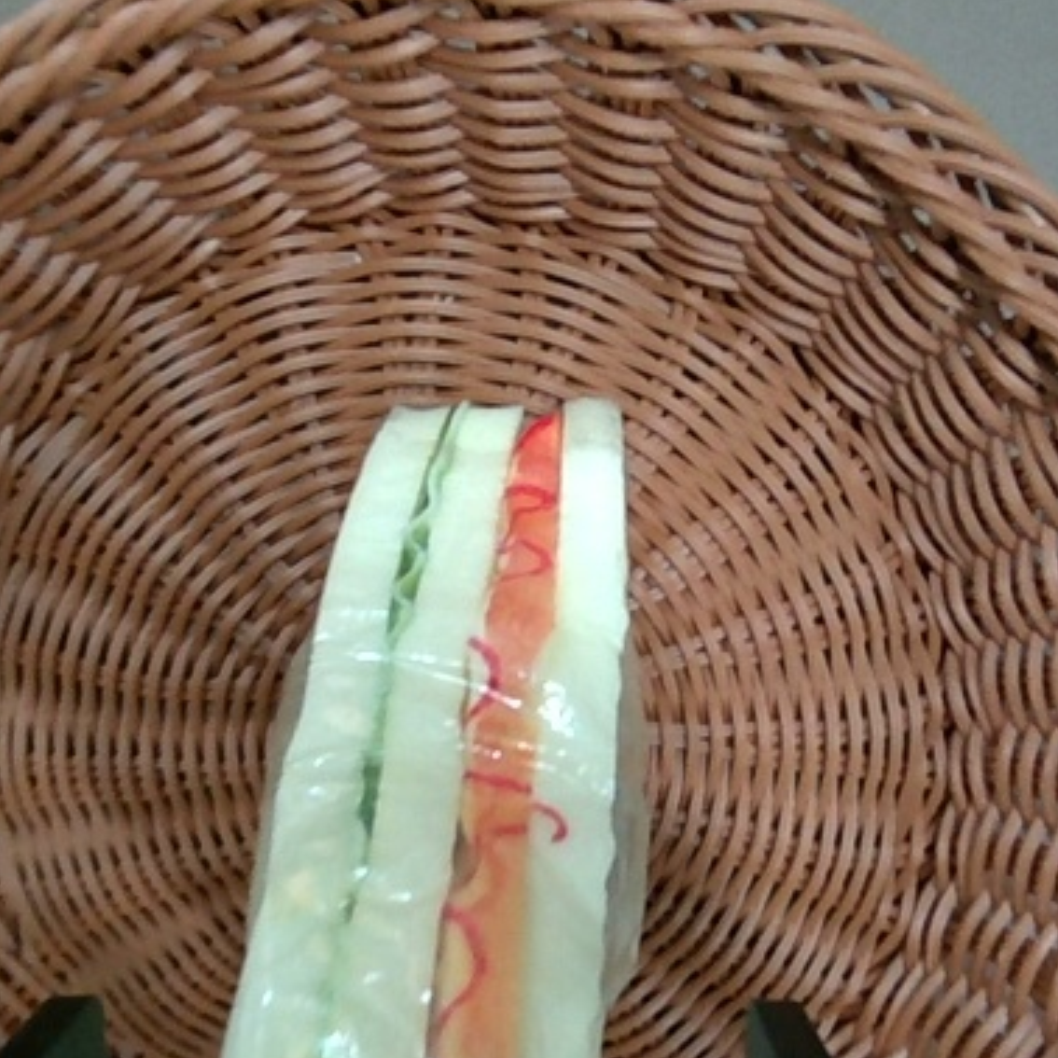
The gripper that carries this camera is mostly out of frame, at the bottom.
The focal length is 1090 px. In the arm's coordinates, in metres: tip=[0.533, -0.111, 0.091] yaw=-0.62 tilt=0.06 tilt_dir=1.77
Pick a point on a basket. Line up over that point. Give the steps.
Basket: at (953, 541)
Spot straight below the gripper: (433, 1017)
Error right in the image ~ 0.098 m
Error up in the image ~ 0.069 m
Image right, in the arm's axes = (cos(yaw), sin(yaw)) = (cos(-0.62), sin(-0.62)) = (0.814, -0.581)
Image up, in the arm's axes = (-sin(yaw), cos(yaw)) = (0.581, 0.814)
Move = error right * image right + error up * image up = 0.098 * (0.814, -0.581) + 0.069 * (0.581, 0.814) = (0.120, -0.001) m
Target = tip + move = (0.533, -0.111) + (0.120, -0.001) = (0.653, -0.112) m
Length of the move = sqrt(0.120**2 + (-0.001)**2) = 0.120 m
Already lined up (within 0.02 m)? 0.120 >= 0.02, so no
